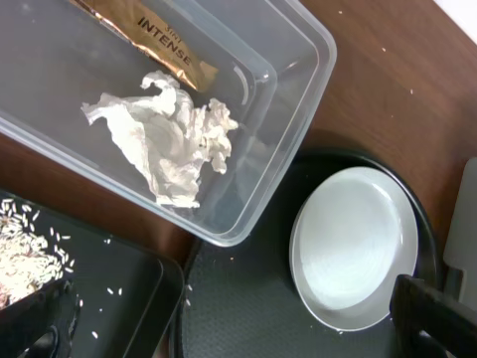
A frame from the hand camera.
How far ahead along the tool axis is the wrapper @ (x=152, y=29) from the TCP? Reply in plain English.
Roughly 8.9 inches.
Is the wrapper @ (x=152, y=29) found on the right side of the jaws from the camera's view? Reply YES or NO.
NO
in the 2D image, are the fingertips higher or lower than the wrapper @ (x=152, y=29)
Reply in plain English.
In the 2D image, the fingertips appear lower than the wrapper @ (x=152, y=29).
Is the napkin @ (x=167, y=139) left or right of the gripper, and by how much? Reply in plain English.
It's 2.3 inches to the left.
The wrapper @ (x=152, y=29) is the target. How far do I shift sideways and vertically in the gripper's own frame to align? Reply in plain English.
The gripper should go 2.8 inches to the left and 2.6 inches up.
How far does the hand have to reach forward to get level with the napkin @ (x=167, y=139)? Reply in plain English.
Looks like 7.3 inches.
